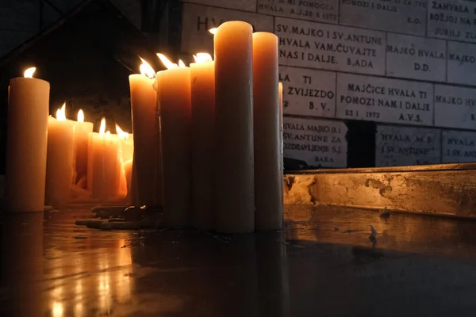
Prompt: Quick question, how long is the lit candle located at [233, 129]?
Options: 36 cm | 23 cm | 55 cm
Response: 23 cm

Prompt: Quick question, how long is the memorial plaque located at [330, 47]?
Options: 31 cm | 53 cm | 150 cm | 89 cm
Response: 31 cm

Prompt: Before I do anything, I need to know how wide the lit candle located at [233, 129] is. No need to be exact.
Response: 4 cm

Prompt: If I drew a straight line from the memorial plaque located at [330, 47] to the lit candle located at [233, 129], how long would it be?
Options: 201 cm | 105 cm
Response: 105 cm

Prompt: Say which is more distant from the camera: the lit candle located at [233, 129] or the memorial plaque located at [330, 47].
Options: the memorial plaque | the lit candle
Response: the memorial plaque

